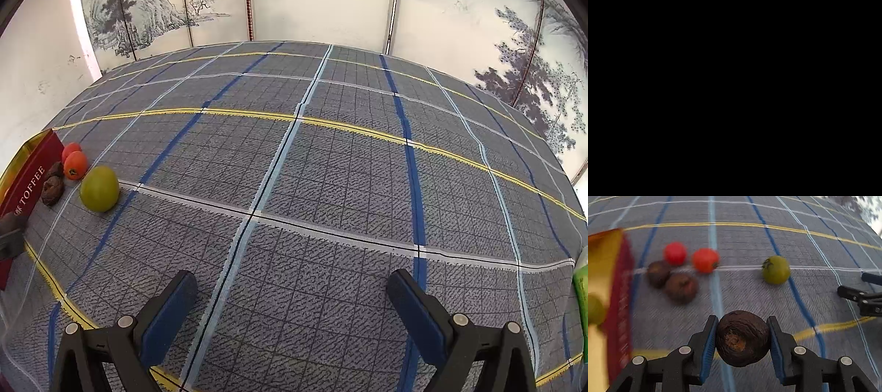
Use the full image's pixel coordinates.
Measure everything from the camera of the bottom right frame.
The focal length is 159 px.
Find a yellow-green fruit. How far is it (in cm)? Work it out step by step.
Pixel: (776, 269)
Edge pixels: (761, 270), (790, 270)
Apparent size = 790 - 761 = 29 px
Real size ≈ 3.7 cm
Distance = focal length * real size / apparent size = 159 * 3.7 / 29 = 20.3 cm
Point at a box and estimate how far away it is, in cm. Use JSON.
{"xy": [622, 300], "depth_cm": 12.7}
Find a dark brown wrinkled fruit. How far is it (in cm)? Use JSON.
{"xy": [742, 340], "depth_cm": 9.6}
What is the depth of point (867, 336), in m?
0.176
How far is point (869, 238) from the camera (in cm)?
44.7
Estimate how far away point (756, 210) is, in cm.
34.8
